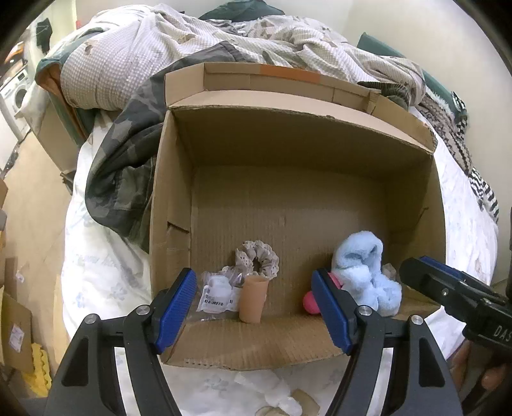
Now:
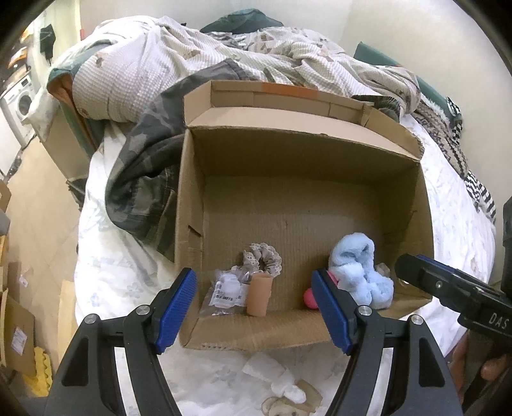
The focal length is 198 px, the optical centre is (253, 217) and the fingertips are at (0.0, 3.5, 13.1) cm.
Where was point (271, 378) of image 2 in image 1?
[265, 389]
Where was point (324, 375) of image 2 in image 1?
[321, 383]
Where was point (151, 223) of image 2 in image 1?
[134, 218]
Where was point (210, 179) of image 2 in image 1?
[200, 168]
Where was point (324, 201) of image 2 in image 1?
[327, 195]
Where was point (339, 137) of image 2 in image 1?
[347, 121]
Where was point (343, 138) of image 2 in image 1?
[352, 122]
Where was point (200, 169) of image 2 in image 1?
[188, 157]
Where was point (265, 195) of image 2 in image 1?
[262, 187]
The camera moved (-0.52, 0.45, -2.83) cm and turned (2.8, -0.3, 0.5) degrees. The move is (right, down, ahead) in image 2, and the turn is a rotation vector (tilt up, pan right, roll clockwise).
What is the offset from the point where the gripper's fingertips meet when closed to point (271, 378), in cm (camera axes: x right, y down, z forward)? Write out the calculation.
In image 1: (265, 389)
Lens distortion: too large to triangulate
Estimated depth ≈ 16.3 cm
Right of the camera ≈ 2.0 cm
Down from the camera ≈ 17.7 cm
Offset = (right, down, depth) − fingertips = (2.0, 17.7, 16.3) − (0.0, 3.5, 13.1) = (2.0, 14.2, 3.2) cm
Between the fingers? no
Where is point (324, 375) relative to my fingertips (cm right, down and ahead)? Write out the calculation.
In image 1: (321, 383)
Lens distortion: too large to triangulate
Estimated depth ≈ 18.1 cm
Right of the camera ≈ 9.0 cm
Down from the camera ≈ 20.2 cm
Offset = (right, down, depth) − fingertips = (9.0, 20.2, 18.1) − (0.0, 3.5, 13.1) = (9.0, 16.7, 5.0) cm
Between the fingers? no
